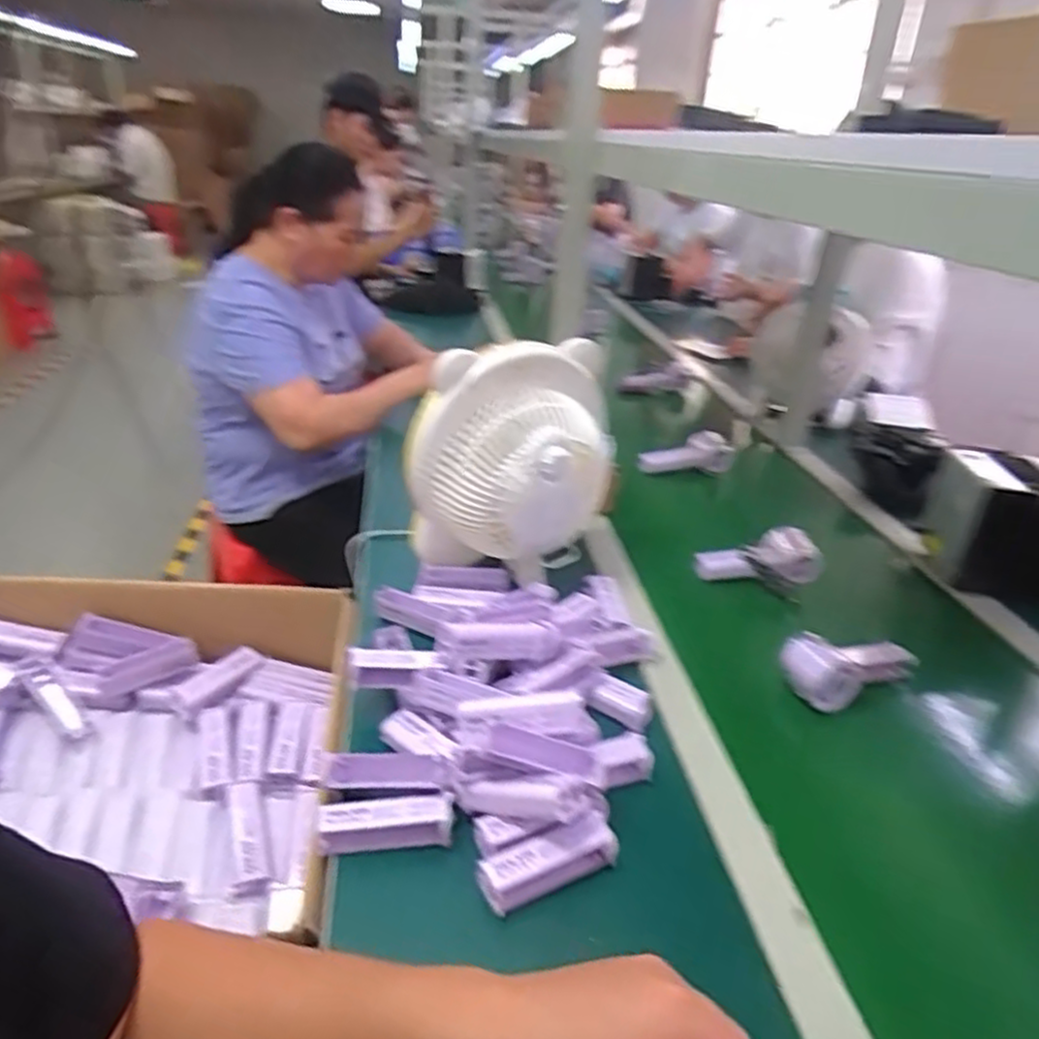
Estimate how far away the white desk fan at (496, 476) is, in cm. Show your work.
Edges: (522, 341), (522, 585)
Physical size ~ 28.0 cm
Size in pixels = 585 - 341 = 244 px
Focal length ~ 750 px
Distance from the camera = focal length * physical size / size in pixels = 750 * 28.0 / 244 = 86.1 cm
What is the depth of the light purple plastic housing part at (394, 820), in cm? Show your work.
Edges: (317, 829), (454, 819)
Physical size ~ 10.6 cm
Size in pixels = sqrt((454 - 317)**2 + (829 - 819)**2) = 137 px
Distance from the camera = focal length * physical size / size in pixels = 750 * 10.6 / 137 = 58.0 cm
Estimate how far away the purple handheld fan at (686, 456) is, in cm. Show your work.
Edges: (638, 455), (734, 454)
Physical size ~ 16.2 cm
Size in pixels = sqrt((734 - 638)**2 + (455 - 454)**2) = 96 px
Distance from the camera = focal length * physical size / size in pixels = 750 * 16.2 / 96 = 126.6 cm
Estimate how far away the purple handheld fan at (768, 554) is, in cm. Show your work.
Edges: (694, 556), (823, 556)
Physical size ~ 16.5 cm
Size in pixels = 823 - 694 = 129 px
Distance from the camera = focal length * physical size / size in pixels = 750 * 16.5 / 129 = 95.9 cm
